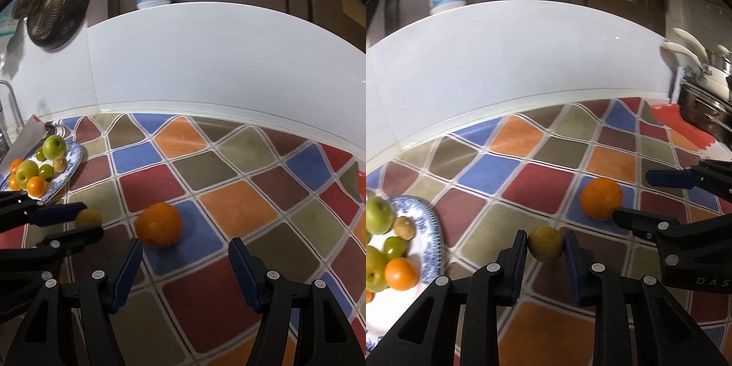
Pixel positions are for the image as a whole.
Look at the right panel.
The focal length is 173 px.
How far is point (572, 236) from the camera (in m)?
0.113
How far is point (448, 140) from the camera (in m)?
0.224
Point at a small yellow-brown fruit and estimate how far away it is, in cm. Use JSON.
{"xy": [545, 243], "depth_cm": 11.2}
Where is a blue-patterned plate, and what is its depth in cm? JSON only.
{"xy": [433, 225], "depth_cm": 15.1}
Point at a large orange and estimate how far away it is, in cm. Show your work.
Pixel: (601, 198)
Opposite edges: (585, 215), (614, 181)
Span in pixels = √((614 - 585)² + (215 - 181)²) = 45 px
Physical span ≈ 4.1 cm
Depth = focal length × physical span / span in pixels = 173 × 4.1 / 45 = 15.8 cm
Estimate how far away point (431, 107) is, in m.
0.203
